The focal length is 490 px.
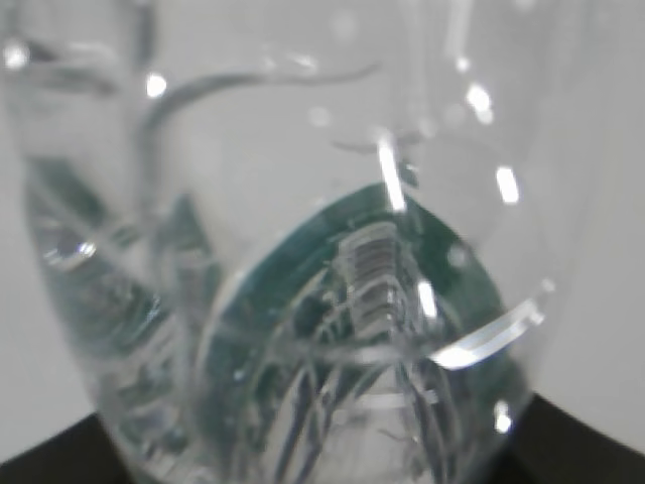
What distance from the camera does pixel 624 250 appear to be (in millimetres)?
290

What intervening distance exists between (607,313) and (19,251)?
366 millimetres

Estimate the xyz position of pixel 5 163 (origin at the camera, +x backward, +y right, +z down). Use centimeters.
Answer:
(-31.0, -19.8, -3.7)

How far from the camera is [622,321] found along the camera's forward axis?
284 mm

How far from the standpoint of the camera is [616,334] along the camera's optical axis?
28.5 cm

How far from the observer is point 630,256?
0.944 ft

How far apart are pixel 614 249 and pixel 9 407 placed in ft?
1.305

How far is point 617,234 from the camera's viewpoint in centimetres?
29.4

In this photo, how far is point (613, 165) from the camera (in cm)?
30.2

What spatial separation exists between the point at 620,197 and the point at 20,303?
1.264 ft

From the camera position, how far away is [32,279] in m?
0.336

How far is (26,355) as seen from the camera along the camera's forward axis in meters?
0.340

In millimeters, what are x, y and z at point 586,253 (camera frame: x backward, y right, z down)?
(-301, 158, 18)

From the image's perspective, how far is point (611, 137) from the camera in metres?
0.306

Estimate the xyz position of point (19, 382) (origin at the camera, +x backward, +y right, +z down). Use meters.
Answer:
(-0.338, -0.207, 0.108)

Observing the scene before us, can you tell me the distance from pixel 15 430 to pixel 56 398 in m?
0.032

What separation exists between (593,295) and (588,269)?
0.016 meters
